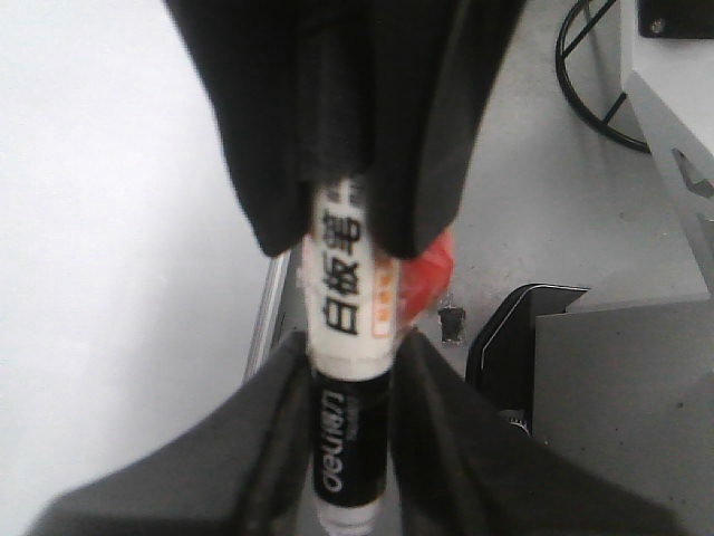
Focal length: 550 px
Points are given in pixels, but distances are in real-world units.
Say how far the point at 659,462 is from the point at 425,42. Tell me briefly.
~61.5 cm

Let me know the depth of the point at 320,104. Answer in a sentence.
I'd estimate 7.0 cm.

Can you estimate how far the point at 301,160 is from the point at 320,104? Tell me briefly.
Roughly 1.0 cm in a straight line.

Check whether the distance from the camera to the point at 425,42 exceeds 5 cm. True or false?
True

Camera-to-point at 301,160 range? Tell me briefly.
7.8 cm, roughly.

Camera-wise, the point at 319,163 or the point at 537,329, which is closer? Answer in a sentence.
It looks like the point at 319,163 is nearer.

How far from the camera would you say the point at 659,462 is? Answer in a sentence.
Its depth is about 54.7 cm.

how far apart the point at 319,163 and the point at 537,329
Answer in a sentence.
I'd say 88.9 cm.

